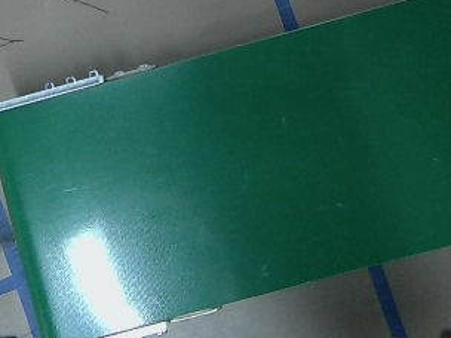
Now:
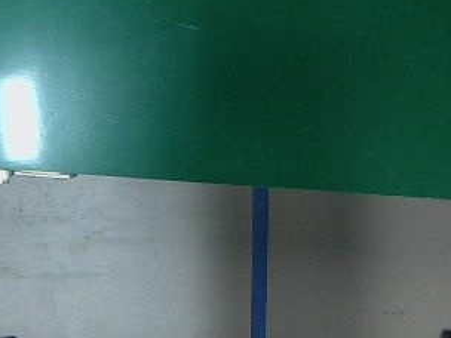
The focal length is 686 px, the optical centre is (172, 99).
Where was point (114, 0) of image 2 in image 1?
[206, 152]
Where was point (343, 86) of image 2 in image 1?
[415, 157]
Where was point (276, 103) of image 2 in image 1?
[365, 189]
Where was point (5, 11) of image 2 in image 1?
[122, 190]
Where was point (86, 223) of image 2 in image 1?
out of view
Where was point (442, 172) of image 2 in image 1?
out of view
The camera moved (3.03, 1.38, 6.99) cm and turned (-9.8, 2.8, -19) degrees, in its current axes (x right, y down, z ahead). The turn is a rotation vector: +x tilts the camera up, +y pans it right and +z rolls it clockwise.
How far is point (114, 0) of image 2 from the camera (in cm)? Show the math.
In image 1: (206, 152)
Lens distortion: small
Corrected for the turn = (206, 152) rotated by (9.8, -2.8, 19) degrees = (173, 39)
Parallax in x = 173 - 114 = 59 px
Pixels from centre = 173 - 172 = 1 px
Depth = (focal length * move right - pixels from centre * move ahead) / parallax = (686 * 3.03 - 1 * 6.99) / 59 = (2078.58 - 6.99) / 59 = 2071.59 / 59 = 35.1 cm
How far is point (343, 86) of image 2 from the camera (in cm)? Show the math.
In image 1: (415, 157)
Lens distortion: small
Corrected for the turn = (415, 157) rotated by (9.8, -2.8, 19) degrees = (364, 110)
Parallax in y = 110 - 86 = 24 px
Pixels from centre = 110 - 99 = 11 px
Depth = (focal length * move down - pixels from centre * move ahead) / parallax = (686 * 1.38 - 11 * 6.99) / 24 = (946.68 - 76.89) / 24 = 869.79 / 24 = 36.2 cm
